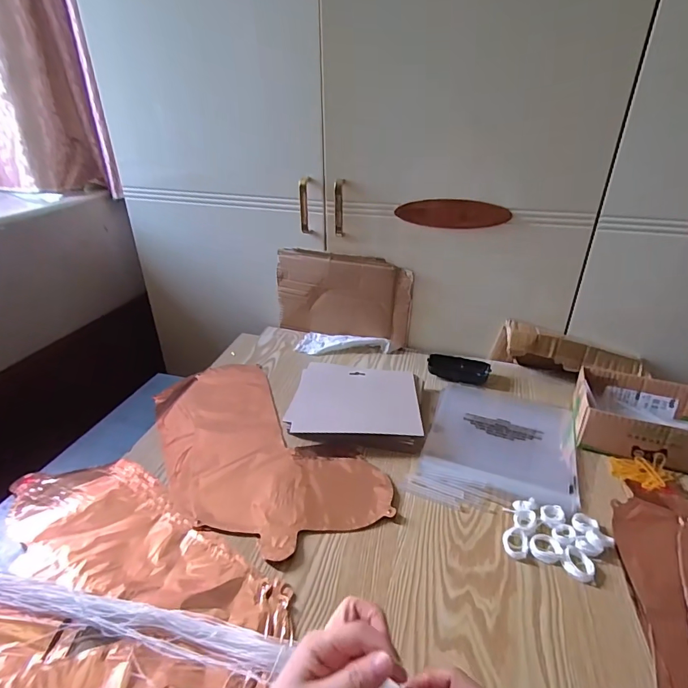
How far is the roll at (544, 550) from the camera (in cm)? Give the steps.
Endpoints: (529, 549), (563, 549)
Real span ~ 3.8 cm
Apparent span = 563 - 529 = 34 px
Focal length ~ 430 px
Depth = focal length * real span / apparent span = 430 * 3.8 / 34 = 48.1 cm
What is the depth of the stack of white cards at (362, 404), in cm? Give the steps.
Endpoints: (283, 418), (424, 428)
Real span ~ 22.3 cm
Apparent span = sqrt((424 - 283)**2 + (428 - 418)**2) = 141 px
Depth = focal length * real span / apparent span = 430 * 22.3 / 141 = 68.0 cm
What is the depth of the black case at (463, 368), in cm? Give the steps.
Endpoints: (427, 363), (490, 373)
Real span ~ 11.6 cm
Apparent span = sqrt((490 - 427)**2 + (373 - 363)**2) = 64 px
Depth = focal length * real span / apparent span = 430 * 11.6 / 64 = 77.9 cm
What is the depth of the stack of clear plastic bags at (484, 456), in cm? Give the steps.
Endpoints: (409, 476), (577, 475)
Real span ~ 24.8 cm
Apparent span = sqrt((577 - 409)**2 + (476 - 475)**2) = 168 px
Depth = focal length * real span / apparent span = 430 * 24.8 / 168 = 63.5 cm
